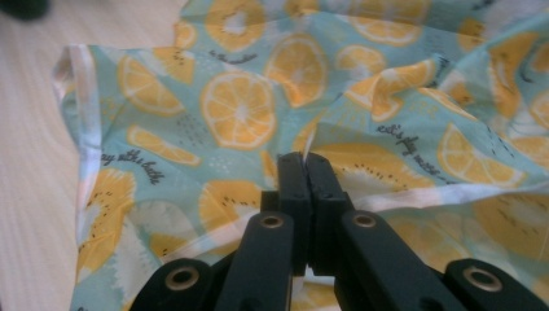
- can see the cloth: Y
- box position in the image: can't see any box
